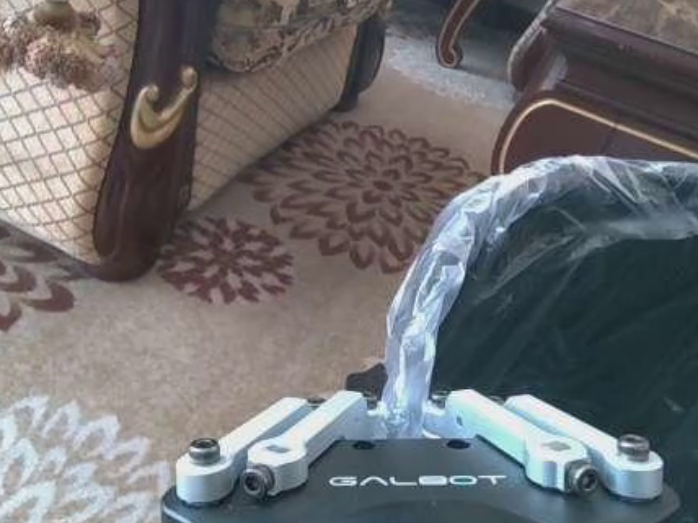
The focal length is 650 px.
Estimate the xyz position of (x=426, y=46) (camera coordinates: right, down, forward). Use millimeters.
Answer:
(264, -734, 2154)

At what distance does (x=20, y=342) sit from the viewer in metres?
0.797

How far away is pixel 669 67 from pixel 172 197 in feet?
2.120

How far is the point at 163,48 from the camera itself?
0.734 m

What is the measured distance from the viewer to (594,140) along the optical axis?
0.735 metres

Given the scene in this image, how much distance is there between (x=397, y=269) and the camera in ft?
3.593

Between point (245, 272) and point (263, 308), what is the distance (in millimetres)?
84

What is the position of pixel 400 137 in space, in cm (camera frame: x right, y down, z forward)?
(12.3, -29.5, 151.7)

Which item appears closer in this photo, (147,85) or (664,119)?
(664,119)

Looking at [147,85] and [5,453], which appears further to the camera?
[147,85]

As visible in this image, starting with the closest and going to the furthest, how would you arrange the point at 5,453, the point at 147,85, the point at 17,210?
the point at 5,453, the point at 147,85, the point at 17,210

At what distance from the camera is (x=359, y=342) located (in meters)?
0.937

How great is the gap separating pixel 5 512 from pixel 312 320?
0.452m

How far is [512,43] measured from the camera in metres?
2.436

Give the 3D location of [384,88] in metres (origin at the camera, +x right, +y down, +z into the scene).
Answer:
(0.097, -0.474, 1.741)

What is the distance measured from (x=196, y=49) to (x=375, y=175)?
613mm

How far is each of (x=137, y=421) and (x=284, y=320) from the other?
10.27 inches

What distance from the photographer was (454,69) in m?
2.031

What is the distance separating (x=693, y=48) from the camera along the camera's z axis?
653 mm

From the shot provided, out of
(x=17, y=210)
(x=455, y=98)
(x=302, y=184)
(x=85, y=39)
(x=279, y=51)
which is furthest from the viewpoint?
(x=455, y=98)

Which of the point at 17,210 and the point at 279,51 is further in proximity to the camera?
the point at 279,51

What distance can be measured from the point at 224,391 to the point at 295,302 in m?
0.207

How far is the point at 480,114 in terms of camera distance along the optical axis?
1.764 meters
